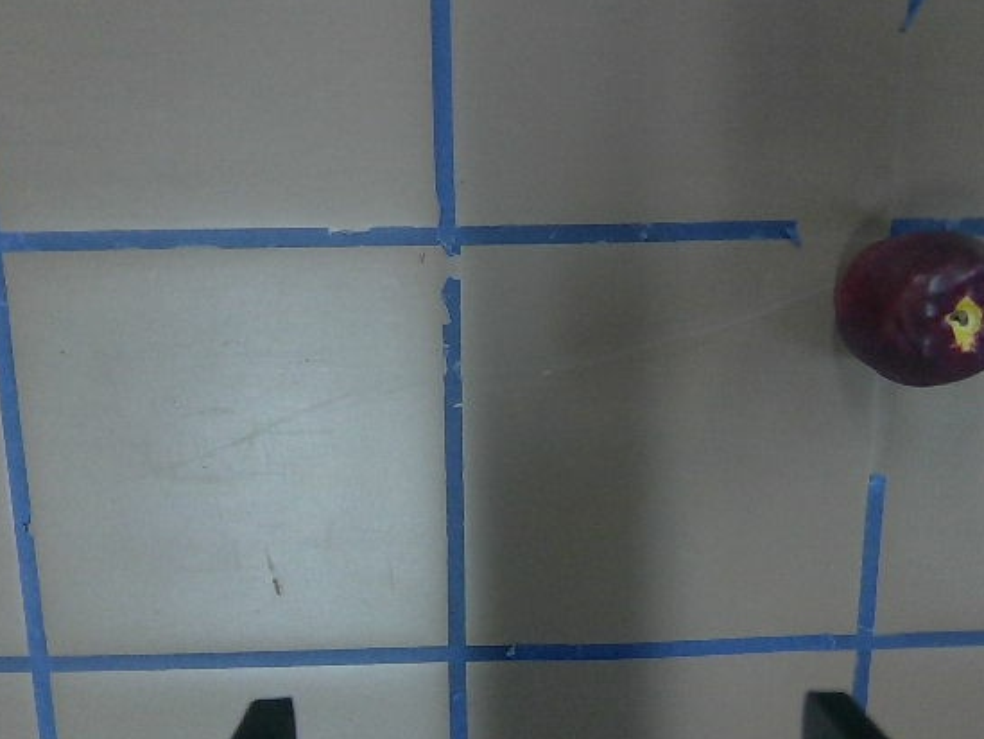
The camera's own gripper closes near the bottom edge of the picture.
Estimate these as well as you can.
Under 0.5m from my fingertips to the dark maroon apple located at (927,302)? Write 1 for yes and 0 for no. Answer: 1
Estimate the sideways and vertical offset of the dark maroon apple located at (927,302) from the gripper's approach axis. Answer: 0.195m right, 0.085m up
